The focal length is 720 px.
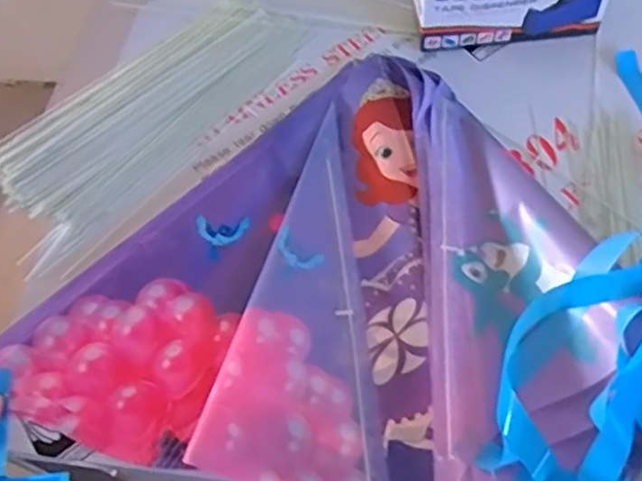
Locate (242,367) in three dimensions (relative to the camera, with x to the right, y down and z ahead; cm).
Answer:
(-7.0, 11.4, 65.4)

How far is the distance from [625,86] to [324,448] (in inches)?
20.10

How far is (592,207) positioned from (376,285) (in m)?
0.234

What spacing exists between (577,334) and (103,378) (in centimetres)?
42.8

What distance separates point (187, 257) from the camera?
0.724 meters

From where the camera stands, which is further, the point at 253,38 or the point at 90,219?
the point at 253,38

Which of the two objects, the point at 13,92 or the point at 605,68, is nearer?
the point at 605,68

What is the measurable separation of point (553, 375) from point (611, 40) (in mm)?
426

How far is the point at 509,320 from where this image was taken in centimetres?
64.4

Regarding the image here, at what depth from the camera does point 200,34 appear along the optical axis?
34.51 inches

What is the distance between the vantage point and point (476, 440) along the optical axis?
1.977 feet

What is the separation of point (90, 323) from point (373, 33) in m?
0.469

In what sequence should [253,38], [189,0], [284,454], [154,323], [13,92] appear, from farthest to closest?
[13,92] > [189,0] > [253,38] > [154,323] > [284,454]

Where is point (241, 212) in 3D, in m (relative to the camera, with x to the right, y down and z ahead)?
(-0.081, -0.030, 0.740)

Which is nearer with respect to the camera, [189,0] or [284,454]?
[284,454]

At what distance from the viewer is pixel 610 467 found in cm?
53.7

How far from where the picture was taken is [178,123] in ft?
2.666

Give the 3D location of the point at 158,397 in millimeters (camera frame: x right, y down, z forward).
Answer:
(-147, 142, 665)

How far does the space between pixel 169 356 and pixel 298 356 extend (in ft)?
0.403

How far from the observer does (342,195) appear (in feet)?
2.443

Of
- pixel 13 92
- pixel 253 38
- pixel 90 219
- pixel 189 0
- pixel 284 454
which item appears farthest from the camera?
pixel 13 92

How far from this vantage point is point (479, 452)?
59.8cm

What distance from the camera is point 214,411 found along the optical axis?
0.640 metres
